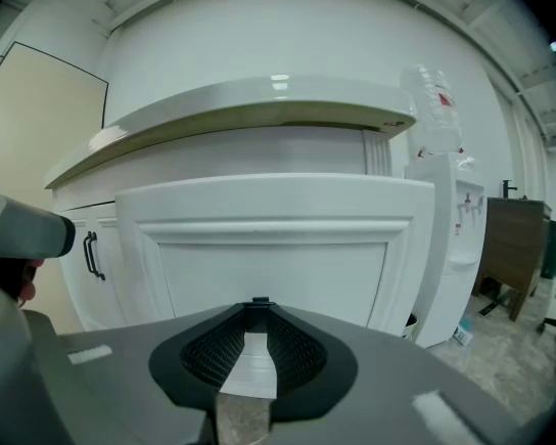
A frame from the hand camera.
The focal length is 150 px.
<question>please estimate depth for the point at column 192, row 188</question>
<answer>approximately 0.121 m</answer>
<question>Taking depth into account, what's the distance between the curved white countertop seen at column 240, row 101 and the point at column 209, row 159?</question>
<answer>approximately 0.095 m</answer>
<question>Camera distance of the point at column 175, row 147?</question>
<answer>approximately 0.207 m</answer>
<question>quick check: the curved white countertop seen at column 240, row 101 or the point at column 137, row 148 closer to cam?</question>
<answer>the curved white countertop seen at column 240, row 101</answer>
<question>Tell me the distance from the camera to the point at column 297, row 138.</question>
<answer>approximately 0.213 m</answer>
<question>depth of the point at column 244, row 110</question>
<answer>approximately 0.170 m</answer>
